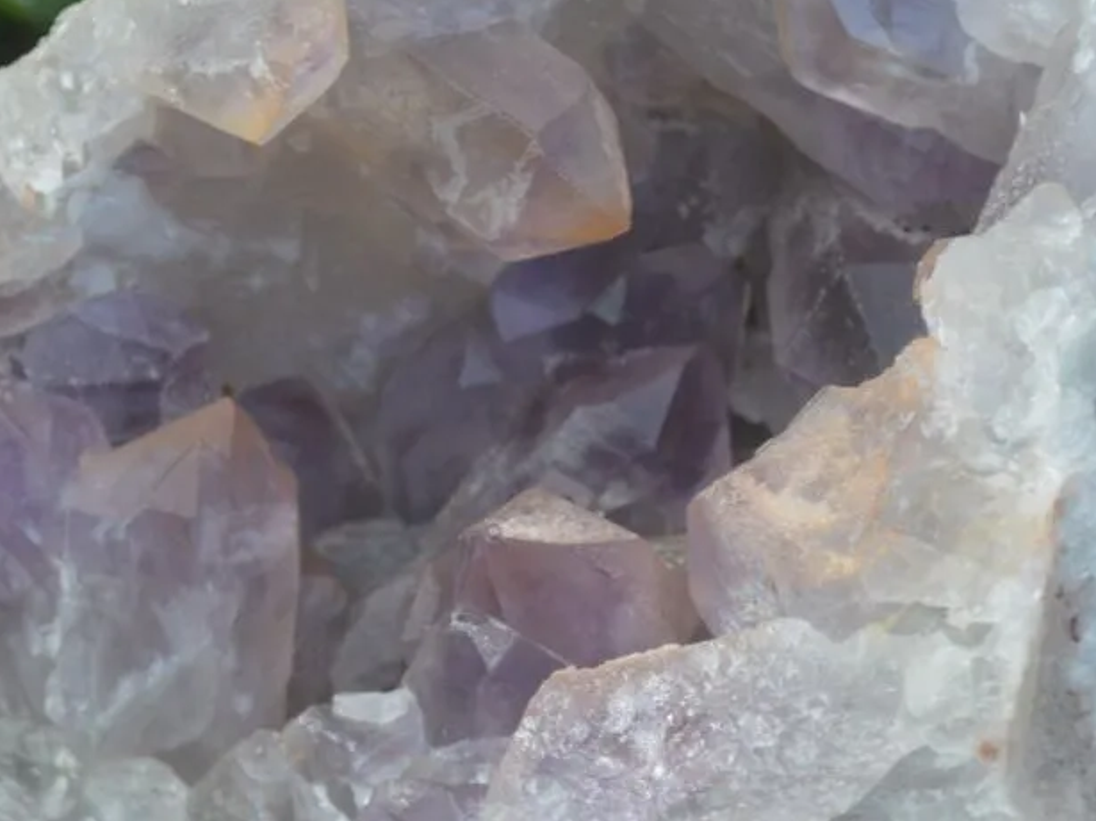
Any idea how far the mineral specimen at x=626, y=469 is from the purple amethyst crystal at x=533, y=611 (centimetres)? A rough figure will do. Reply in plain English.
Straight line: 3 cm.
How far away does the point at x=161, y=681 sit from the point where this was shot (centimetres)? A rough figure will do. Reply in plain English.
Depth: 38 cm.
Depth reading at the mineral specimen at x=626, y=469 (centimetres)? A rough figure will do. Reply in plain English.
The camera is 38 cm from the mineral specimen at x=626, y=469.
